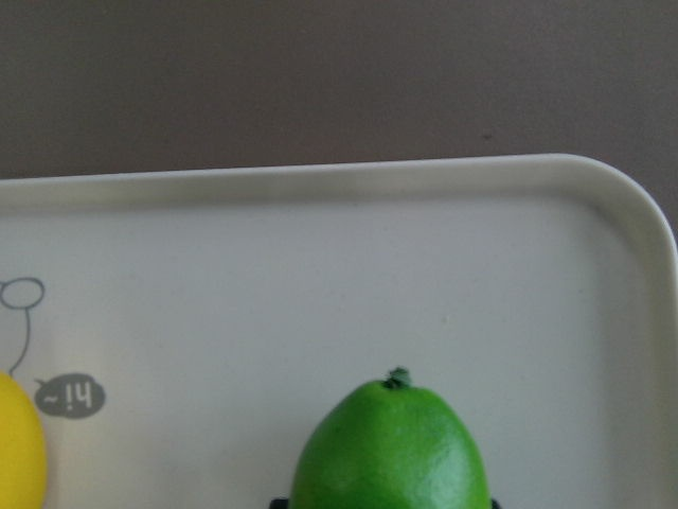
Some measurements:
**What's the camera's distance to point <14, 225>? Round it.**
0.19 m

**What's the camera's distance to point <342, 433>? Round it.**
0.12 m

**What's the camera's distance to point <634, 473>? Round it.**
0.15 m

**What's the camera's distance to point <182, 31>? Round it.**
0.20 m

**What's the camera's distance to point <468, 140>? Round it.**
0.17 m

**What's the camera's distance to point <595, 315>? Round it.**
0.16 m

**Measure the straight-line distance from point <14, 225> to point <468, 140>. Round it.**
0.18 m

